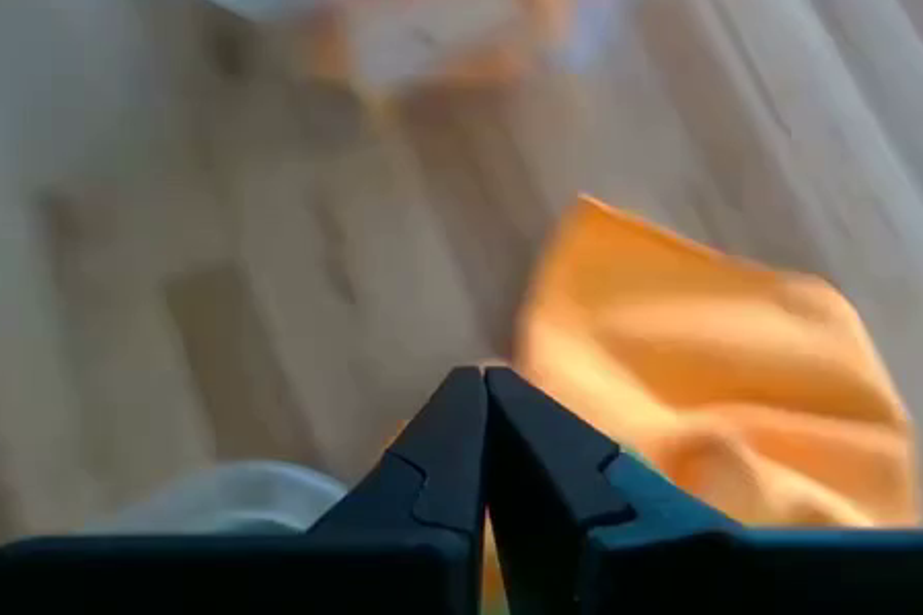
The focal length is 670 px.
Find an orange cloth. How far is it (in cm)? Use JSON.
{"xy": [704, 350], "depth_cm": 29.2}
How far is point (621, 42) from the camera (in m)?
0.34
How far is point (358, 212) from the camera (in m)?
0.32
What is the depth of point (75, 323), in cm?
30.8
